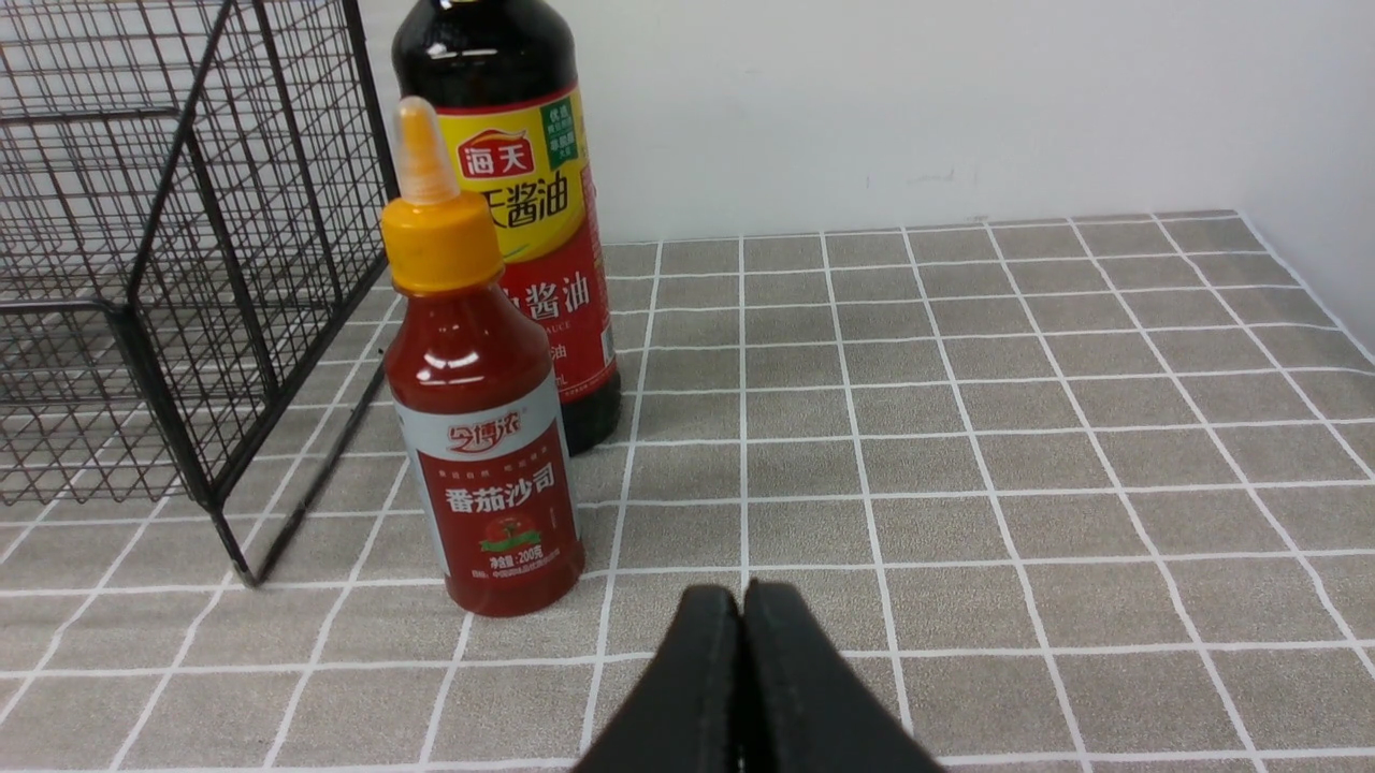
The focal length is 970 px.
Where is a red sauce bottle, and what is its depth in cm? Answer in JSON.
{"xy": [469, 363], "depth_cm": 28.9}
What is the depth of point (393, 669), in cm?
32.9
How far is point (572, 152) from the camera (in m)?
0.36
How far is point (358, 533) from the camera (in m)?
0.39
